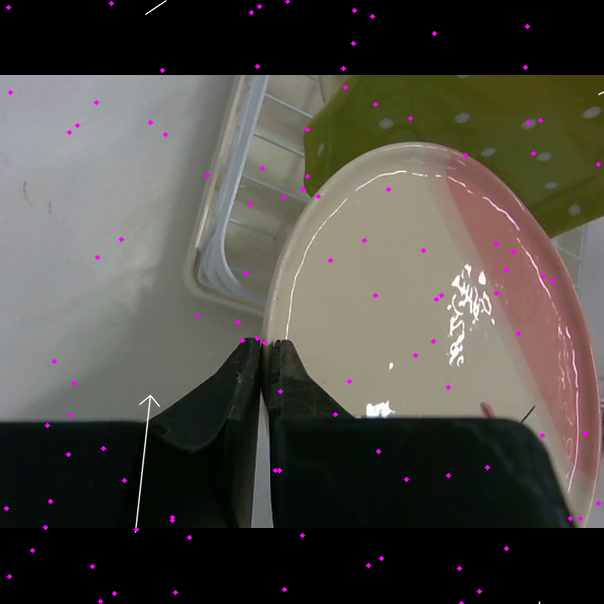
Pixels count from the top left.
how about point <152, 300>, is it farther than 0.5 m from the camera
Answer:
No
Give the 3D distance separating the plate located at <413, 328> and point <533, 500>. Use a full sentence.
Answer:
The direct distance between the plate located at <413, 328> and point <533, 500> works out to 0.165 m.
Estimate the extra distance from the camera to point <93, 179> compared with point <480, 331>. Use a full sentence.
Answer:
The depth of point <93, 179> exceeds that of point <480, 331> by 0.062 m.
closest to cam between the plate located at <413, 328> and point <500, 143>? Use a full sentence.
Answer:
Out of the plate located at <413, 328> and point <500, 143>, closest to the camera is the plate located at <413, 328>.
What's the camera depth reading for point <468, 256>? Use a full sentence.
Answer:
In camera coordinates, point <468, 256> has a depth of 0.214 m.
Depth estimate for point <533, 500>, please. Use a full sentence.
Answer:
Point <533, 500> has a depth from the camera of 0.030 m.
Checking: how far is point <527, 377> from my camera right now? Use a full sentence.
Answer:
Relative to the camera, point <527, 377> sits at a depth of 0.226 m.
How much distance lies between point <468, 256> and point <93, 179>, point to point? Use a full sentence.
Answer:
As the crow flies, point <468, 256> to point <93, 179> is 0.234 m.
